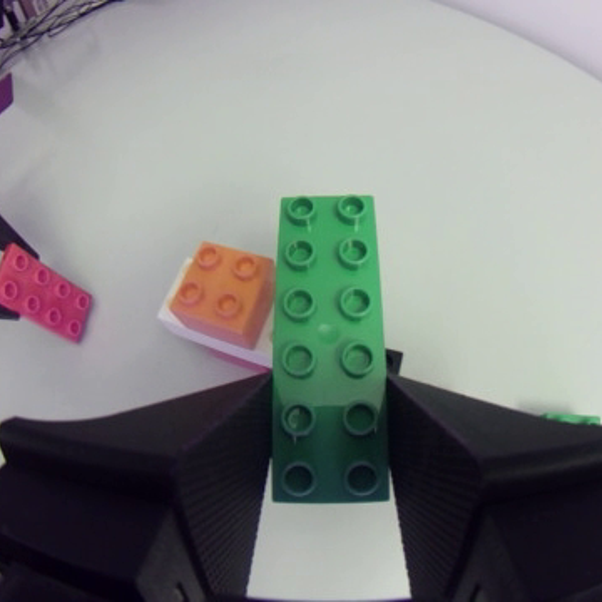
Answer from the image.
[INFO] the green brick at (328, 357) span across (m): 0.031
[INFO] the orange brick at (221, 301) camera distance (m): 0.130
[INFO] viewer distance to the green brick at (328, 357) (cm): 10.5
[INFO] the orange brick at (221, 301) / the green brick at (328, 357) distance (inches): 1.9
